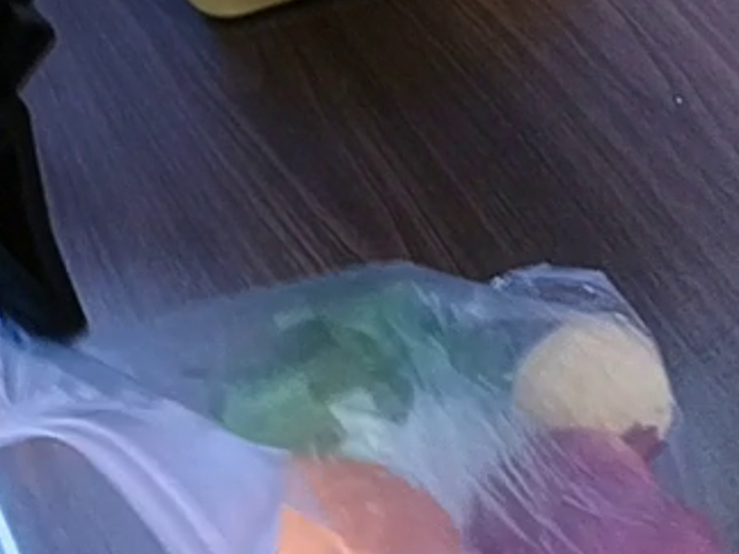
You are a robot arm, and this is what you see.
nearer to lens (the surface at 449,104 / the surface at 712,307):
surface at 712,307
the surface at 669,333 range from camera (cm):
38
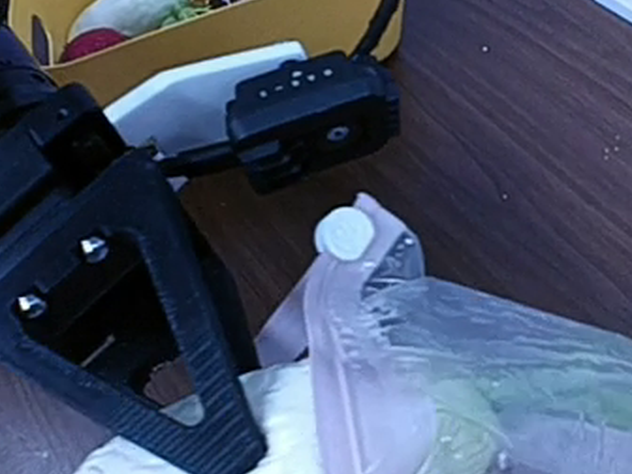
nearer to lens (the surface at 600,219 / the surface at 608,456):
surface at 608,456
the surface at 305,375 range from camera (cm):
15
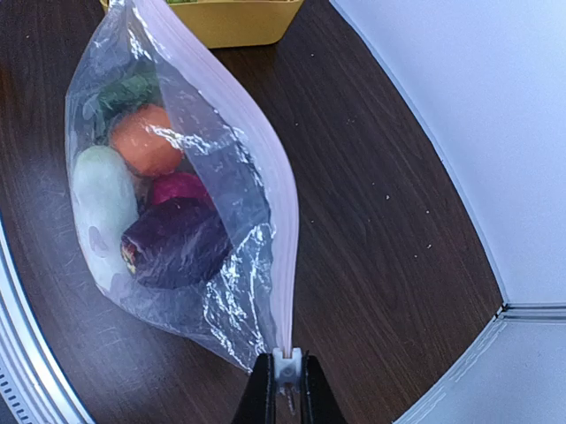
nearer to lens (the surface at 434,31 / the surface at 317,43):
surface at 434,31
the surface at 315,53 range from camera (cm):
49
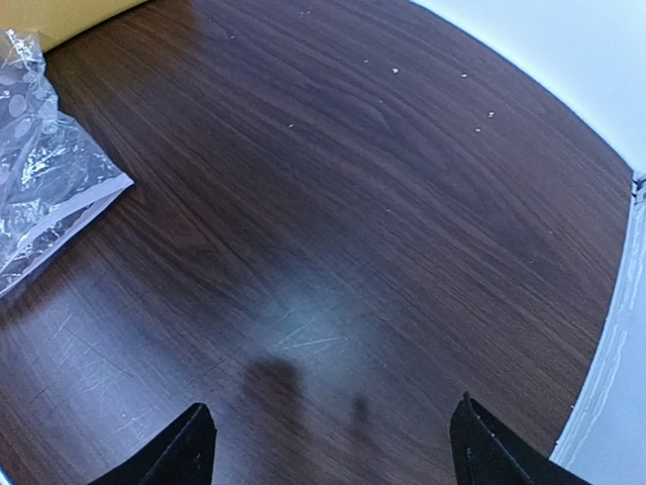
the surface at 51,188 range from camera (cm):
21
